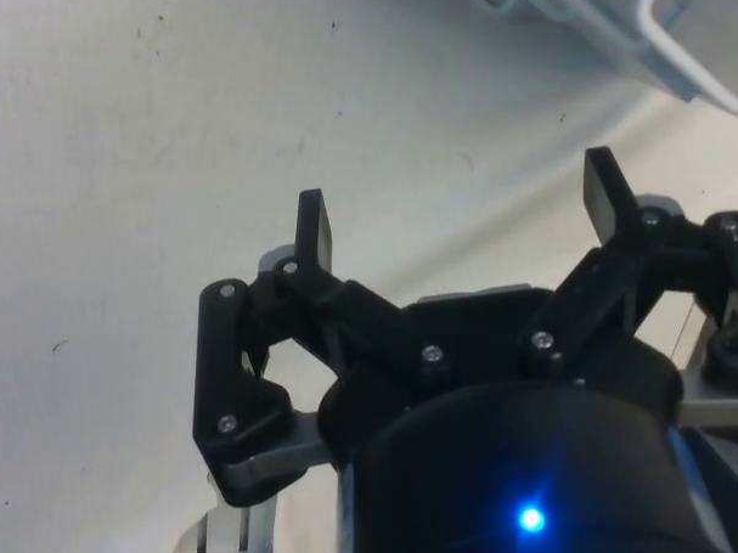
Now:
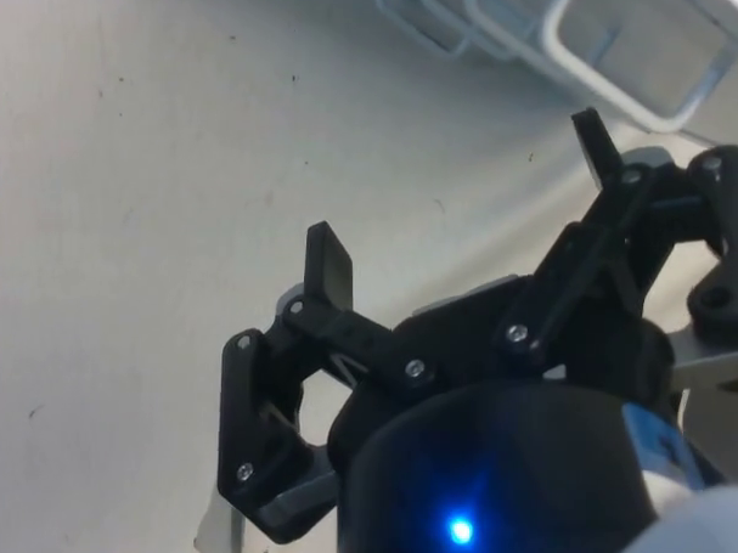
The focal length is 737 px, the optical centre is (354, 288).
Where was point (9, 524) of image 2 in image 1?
[26, 454]
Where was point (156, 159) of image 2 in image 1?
[190, 102]
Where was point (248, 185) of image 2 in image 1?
[280, 133]
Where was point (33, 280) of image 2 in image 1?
[62, 217]
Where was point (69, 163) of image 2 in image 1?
[104, 101]
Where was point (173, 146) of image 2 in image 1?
[208, 90]
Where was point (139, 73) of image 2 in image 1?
[179, 13]
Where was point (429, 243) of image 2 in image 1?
[454, 200]
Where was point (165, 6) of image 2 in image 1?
out of view
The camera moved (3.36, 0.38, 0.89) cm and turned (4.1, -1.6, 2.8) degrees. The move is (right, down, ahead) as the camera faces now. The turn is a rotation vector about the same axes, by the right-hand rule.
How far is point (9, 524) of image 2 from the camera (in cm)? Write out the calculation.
Match in image 1: (26, 454)
Lens distortion: small
Corrected for the turn = (26, 454) rotated by (-4.1, 1.6, -2.8) degrees = (54, 524)
Parallax in x = 54 - 9 = 45 px
Pixels from centre = 54 - 354 = -300 px
Depth = (focal length * move right - pixels from centre * move ahead) / parallax = (737 * 3.36 - (-300) * 0.89) / 45 = (2476.32 - (-267)) / 45 = 2743.32 / 45 = 61.0 cm
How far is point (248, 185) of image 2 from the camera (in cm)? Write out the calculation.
Match in image 1: (280, 133)
Lens distortion: small
Corrected for the turn = (280, 133) rotated by (-4.1, 1.6, -2.8) degrees = (295, 191)
Parallax in x = 295 - 248 = 47 px
Pixels from centre = 295 - 354 = -59 px
Depth = (focal length * move right - pixels from centre * move ahead) / parallax = (737 * 3.36 - (-59) * 0.89) / 47 = (2476.32 - (-52.51)) / 47 = 2528.83 / 47 = 53.8 cm
